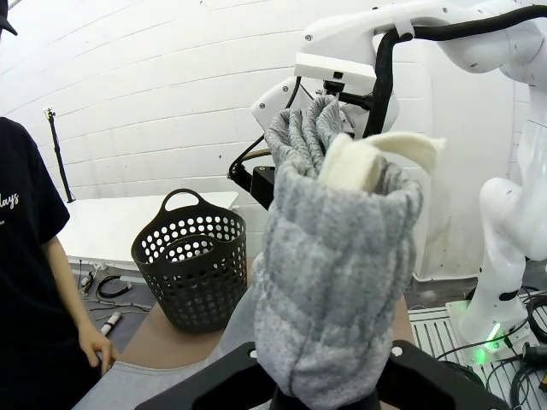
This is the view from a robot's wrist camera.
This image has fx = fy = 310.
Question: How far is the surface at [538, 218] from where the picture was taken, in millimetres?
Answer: 411 mm

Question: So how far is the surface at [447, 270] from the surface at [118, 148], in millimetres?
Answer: 2274 mm

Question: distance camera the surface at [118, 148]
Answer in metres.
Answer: 1.799 m

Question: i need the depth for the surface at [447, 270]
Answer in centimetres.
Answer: 175.3 cm

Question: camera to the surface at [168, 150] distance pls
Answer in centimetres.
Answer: 174.3 cm

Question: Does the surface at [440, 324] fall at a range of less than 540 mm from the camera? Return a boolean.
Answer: false

